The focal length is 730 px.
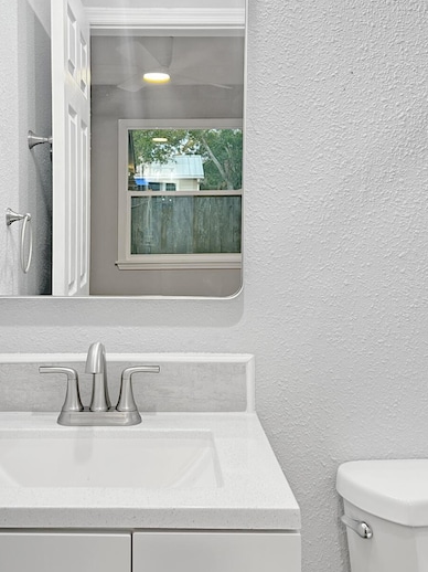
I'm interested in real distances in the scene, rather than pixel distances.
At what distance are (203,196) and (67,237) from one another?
0.29 m

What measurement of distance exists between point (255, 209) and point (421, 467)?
61 cm

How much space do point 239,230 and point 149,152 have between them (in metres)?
0.24

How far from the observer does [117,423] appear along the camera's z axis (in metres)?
1.41

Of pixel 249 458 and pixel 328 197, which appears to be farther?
pixel 328 197

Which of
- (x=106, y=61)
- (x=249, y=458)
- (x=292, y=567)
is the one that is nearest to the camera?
(x=292, y=567)

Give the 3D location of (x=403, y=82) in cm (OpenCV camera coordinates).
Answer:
(39, -42, 150)

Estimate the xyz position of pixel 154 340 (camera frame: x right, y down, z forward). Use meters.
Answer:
(-0.12, 0.11, 1.52)

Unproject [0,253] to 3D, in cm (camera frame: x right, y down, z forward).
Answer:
(-44, -7, 147)

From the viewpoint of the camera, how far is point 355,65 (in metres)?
1.50

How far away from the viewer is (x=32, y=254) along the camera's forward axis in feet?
4.86

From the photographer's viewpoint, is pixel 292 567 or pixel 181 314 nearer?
pixel 292 567

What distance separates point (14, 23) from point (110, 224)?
0.46m

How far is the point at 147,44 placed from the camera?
1.47 m

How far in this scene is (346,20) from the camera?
1488mm

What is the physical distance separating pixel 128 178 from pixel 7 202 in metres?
0.25

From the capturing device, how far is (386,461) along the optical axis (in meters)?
1.56

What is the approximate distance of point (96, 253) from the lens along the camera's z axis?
4.93 ft

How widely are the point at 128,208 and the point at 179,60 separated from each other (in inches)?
12.6

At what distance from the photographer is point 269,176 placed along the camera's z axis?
151cm

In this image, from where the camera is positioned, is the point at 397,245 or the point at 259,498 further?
the point at 397,245

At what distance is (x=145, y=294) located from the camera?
1.51 metres

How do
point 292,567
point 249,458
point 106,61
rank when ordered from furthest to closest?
point 106,61 > point 249,458 > point 292,567
